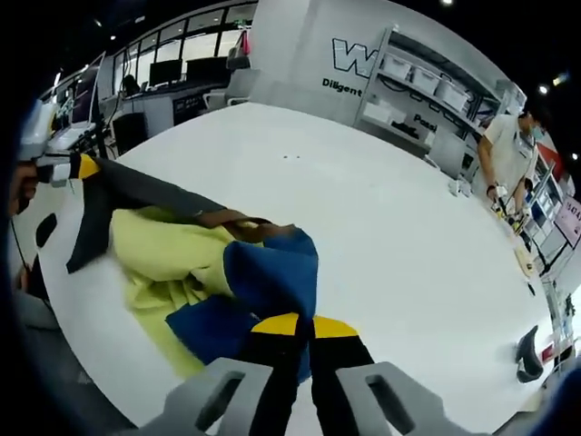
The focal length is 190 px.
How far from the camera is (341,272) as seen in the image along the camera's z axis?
26.5 cm

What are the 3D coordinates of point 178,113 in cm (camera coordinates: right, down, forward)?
(-130.3, -121.3, 144.3)

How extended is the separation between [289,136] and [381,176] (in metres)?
0.321

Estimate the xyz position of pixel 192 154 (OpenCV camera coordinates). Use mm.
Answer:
(-275, -183, 399)

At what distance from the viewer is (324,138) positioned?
0.636m

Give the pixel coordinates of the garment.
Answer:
(200, 263)

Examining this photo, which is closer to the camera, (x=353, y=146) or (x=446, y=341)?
(x=446, y=341)

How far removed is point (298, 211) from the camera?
0.334 meters

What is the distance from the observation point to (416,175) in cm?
63.5

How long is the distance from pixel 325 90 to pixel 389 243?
250.2 centimetres

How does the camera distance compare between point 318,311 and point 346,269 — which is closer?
point 318,311

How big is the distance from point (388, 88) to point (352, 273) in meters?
2.604

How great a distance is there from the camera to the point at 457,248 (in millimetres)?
379

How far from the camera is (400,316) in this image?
0.753ft

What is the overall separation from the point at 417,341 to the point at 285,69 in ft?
8.821

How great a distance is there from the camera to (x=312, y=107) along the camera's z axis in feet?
3.095

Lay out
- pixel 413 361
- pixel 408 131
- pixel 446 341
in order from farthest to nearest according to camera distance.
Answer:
pixel 408 131 > pixel 446 341 > pixel 413 361

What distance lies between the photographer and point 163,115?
54.40 inches
